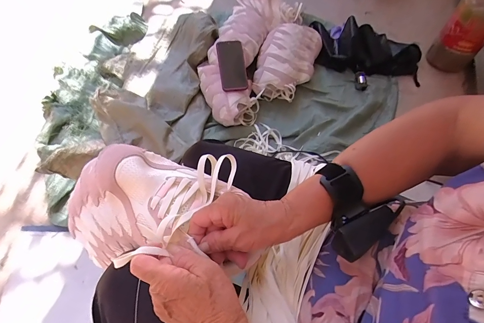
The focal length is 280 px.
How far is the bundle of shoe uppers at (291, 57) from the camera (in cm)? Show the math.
Edges: (295, 23), (270, 99)
True span ≈ 29.2 cm
Apparent span = sqrt((295 - 270)^2 + (99 - 23)^2) = 80 px
Depth = focal length * true span / apparent span = 280 * 29.2 / 80 = 102.2 cm
